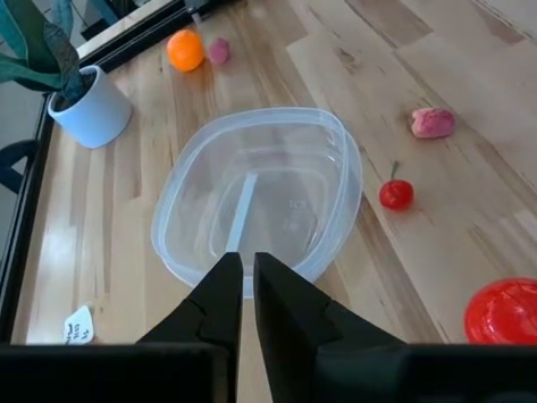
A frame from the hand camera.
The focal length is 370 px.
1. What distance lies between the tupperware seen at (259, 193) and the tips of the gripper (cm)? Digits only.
24
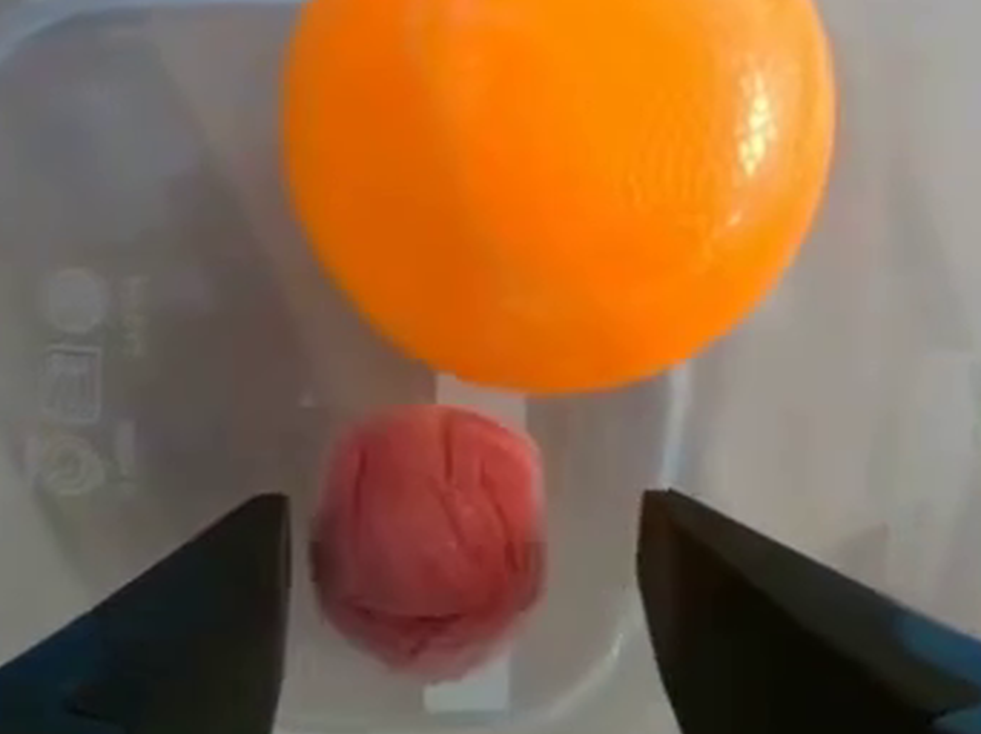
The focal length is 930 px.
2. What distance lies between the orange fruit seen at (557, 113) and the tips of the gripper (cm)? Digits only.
5
